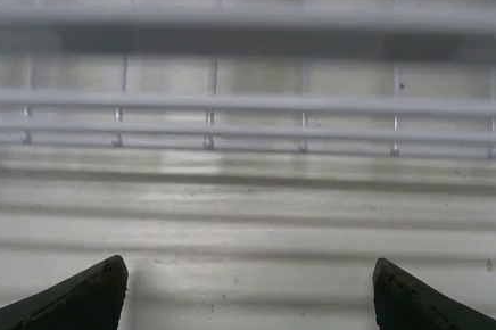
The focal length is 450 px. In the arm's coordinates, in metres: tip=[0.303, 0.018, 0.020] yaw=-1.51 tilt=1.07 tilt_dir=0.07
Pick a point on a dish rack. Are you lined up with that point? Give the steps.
Dish rack: pixel (472, 81)
Where the gripper would land if lowered straight down: (249, 270)
Error right in the picture ≈ 0.083 m
Error up in the picture ≈ 0.071 m
Picture right, in the arm's axes = (cos(yaw), sin(yaw)) = (cos(-1.51), sin(-1.51)) = (0.061, -0.998)
Picture up, in the arm's axes = (-sin(yaw), cos(yaw)) = (0.998, 0.061)
Move = error right * picture right + error up * picture up = 0.083 * (0.061, -0.998) + 0.071 * (0.998, 0.061) = (0.076, -0.079) m
Goal = tip + move = (0.303, 0.018) + (0.076, -0.079) = (0.379, -0.061) m
Distance to move = sqrt(0.076^2 + (-0.079)^2) = 0.110 m
Lined up (within 0.02 m)? 0.110 >= 0.02, so no
